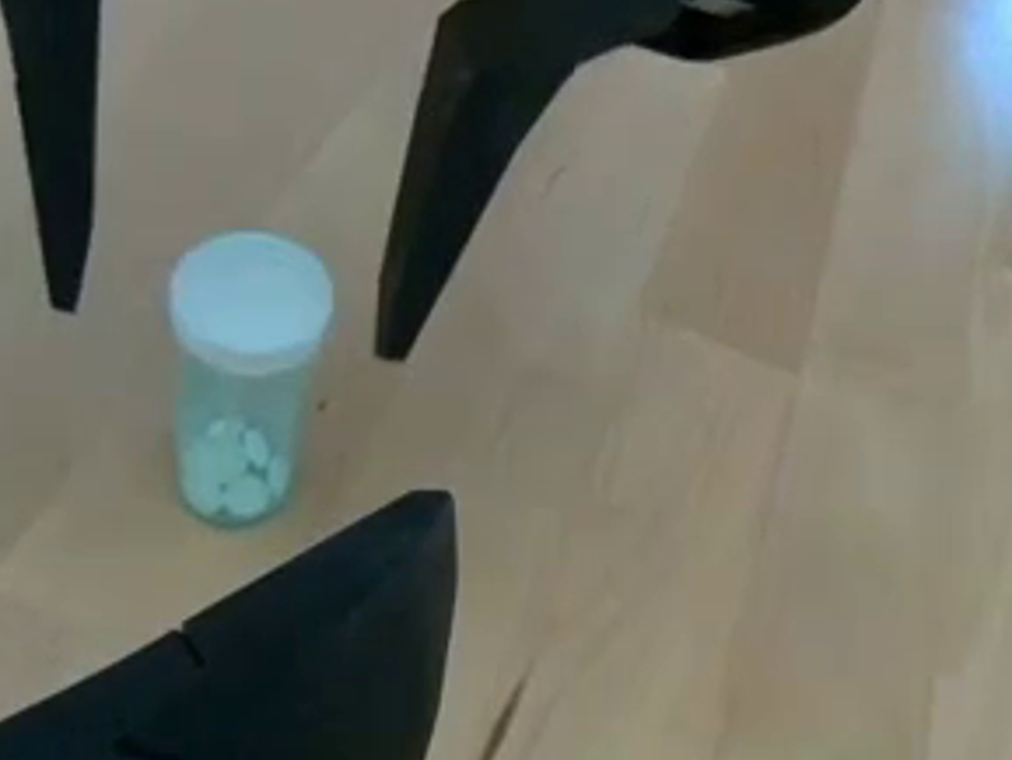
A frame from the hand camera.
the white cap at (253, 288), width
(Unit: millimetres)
I'd say 25 mm.
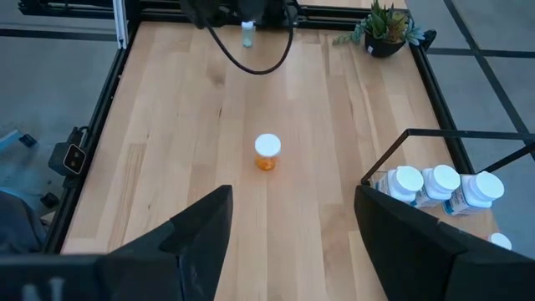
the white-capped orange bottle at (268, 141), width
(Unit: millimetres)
I'd say 39 mm.
